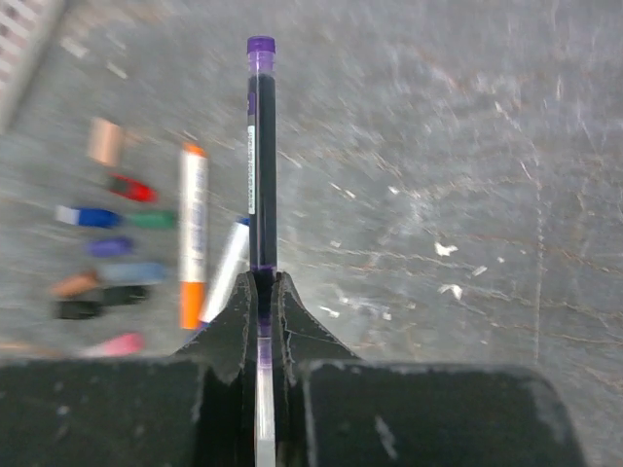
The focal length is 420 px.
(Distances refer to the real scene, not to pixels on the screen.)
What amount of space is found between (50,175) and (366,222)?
0.243m

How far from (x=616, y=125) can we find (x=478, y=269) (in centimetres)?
11.1

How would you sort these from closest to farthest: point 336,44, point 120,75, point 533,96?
point 533,96
point 336,44
point 120,75

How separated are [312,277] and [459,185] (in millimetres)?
105

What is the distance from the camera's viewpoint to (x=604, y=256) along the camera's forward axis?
245mm

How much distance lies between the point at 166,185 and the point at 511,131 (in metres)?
0.224

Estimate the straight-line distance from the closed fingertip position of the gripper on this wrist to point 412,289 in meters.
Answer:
0.133

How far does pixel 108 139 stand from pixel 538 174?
0.283 meters

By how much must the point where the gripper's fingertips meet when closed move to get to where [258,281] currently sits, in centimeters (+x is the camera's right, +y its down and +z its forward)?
(-0.1, -0.2, -1.7)

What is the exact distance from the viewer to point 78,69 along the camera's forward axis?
31.6 centimetres

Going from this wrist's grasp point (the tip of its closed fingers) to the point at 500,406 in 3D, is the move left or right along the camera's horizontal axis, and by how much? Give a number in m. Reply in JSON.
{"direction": "right", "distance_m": 0.030}

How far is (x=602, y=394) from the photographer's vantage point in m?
0.236

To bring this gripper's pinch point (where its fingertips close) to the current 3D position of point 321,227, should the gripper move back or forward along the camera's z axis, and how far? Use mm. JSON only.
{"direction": "forward", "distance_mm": 122}

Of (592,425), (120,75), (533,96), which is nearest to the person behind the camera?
(592,425)

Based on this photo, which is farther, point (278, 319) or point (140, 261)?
point (140, 261)

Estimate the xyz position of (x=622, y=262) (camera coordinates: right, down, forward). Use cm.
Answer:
(16.7, 1.6, 24.3)

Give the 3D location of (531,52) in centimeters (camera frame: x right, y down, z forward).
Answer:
(13.1, -10.9, 26.5)

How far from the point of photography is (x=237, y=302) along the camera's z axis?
109mm

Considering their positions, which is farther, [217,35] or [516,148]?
[217,35]

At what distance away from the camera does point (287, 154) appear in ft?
0.918

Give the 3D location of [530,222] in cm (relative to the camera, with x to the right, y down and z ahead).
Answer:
(12.4, -0.6, 25.2)

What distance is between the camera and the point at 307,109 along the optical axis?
28.2 centimetres

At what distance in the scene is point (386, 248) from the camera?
0.262 metres

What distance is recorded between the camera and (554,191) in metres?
0.253

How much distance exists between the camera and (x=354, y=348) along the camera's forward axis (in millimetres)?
257

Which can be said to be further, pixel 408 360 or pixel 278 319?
pixel 408 360

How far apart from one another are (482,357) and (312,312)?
3.91 inches
